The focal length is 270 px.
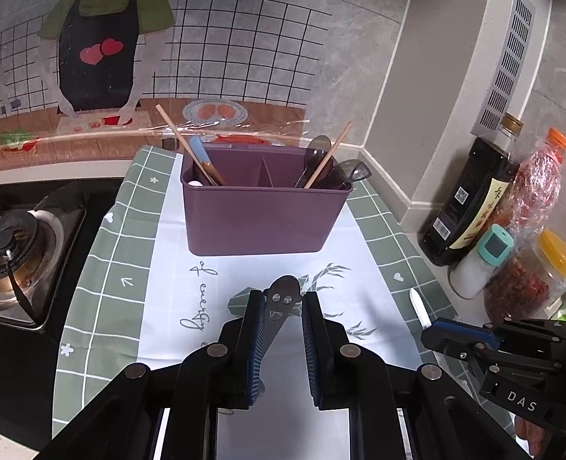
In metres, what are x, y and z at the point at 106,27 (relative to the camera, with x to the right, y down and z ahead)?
(-0.292, -0.335, 0.275)

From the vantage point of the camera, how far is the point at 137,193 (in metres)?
0.354

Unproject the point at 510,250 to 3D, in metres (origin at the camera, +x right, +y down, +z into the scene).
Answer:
(0.322, 0.030, 0.280)

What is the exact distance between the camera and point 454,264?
1.298 feet

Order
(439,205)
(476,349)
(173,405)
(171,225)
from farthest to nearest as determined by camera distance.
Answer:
(439,205)
(171,225)
(476,349)
(173,405)

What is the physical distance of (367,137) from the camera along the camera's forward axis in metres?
0.538

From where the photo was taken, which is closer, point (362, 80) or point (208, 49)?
point (208, 49)

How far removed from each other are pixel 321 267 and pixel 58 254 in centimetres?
34.4

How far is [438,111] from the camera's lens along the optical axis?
13.24 inches

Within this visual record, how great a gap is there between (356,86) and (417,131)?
15.5 cm

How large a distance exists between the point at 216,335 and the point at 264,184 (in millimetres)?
188

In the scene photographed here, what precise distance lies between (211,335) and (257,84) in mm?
403

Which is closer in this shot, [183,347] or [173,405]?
[173,405]

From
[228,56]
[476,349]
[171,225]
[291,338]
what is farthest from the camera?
[228,56]

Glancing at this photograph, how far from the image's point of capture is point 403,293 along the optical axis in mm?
334

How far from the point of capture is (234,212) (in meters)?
0.285

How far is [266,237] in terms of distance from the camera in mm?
324

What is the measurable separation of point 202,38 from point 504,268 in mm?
627

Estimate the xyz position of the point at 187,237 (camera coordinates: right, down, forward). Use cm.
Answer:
(-11.5, 0.9, 31.0)

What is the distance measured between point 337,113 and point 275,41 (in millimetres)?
188

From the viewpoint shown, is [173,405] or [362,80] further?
[362,80]

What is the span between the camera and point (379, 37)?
387 millimetres

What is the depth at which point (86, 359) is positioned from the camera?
0.570ft
